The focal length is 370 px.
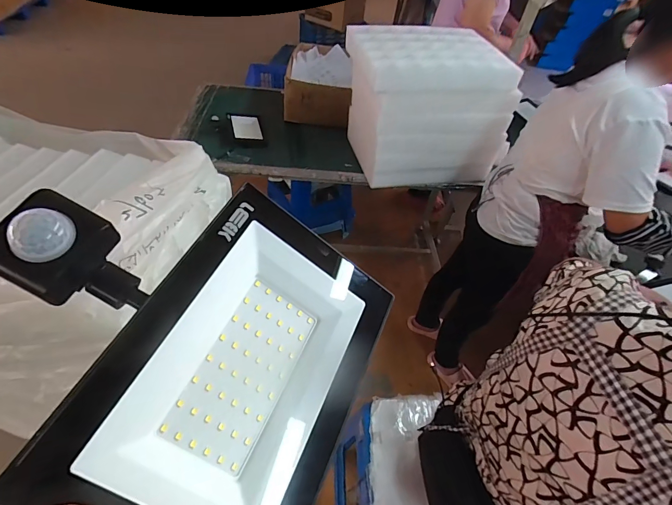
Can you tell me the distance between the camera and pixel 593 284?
0.597 metres

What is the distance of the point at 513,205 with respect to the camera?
0.996 m

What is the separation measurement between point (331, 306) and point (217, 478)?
114 mm

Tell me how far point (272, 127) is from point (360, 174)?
41.6 centimetres

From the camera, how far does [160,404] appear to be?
183mm

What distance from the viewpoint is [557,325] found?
0.584 m

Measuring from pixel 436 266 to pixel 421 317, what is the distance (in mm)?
352

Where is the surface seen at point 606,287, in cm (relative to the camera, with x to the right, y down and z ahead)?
(41.9, 5.5, 57.9)

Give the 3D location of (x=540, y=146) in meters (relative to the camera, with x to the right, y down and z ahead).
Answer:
(0.510, -0.264, 0.929)

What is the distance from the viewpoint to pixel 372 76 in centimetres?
97.4

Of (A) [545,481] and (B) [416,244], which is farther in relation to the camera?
(B) [416,244]

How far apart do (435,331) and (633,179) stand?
3.273ft

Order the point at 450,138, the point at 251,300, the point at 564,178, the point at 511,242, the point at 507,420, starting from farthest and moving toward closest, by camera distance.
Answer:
the point at 450,138 > the point at 511,242 > the point at 564,178 > the point at 507,420 > the point at 251,300

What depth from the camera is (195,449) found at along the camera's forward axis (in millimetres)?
186

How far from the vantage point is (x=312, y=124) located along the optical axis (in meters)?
1.481

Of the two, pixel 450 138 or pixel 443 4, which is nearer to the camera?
pixel 450 138

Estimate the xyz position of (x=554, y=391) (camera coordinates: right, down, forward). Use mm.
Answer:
(327, 207, 559)

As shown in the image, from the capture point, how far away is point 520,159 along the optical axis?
39.36 inches

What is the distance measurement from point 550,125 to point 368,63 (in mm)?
493

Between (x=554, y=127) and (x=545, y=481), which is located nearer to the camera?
(x=545, y=481)

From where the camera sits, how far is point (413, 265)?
2.079 meters

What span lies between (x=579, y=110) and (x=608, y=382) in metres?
0.623

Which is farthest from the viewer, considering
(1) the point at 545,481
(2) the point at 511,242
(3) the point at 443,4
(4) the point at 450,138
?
(3) the point at 443,4
